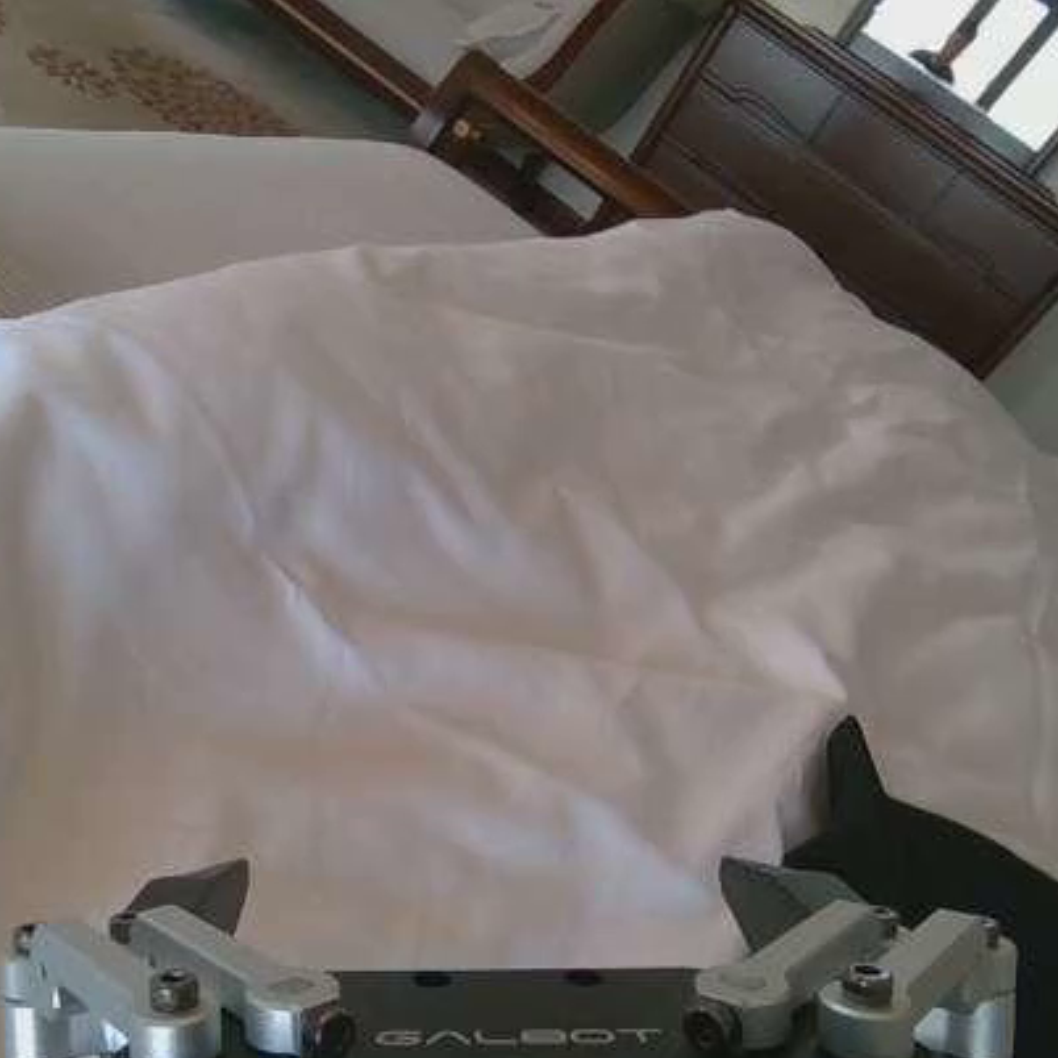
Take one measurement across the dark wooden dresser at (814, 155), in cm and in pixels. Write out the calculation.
Real span ≈ 108.5 cm
Opposite edges: (685, 75), (1052, 303)
Span in pixels = √((1052 - 685)² + (303 - 75)²) = 432 px
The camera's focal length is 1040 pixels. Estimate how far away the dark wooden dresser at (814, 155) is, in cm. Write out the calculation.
Distance from the camera = focal length × real span / span in pixels = 1040 × 108.5 / 432 = 261.2 cm
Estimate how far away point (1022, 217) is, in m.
2.48
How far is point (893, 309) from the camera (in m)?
2.68
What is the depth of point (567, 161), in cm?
152.4
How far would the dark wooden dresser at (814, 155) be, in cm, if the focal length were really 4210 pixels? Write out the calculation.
Distance from the camera = focal length × real span / span in pixels = 4210 × 108.5 / 432 = 1057.4 cm
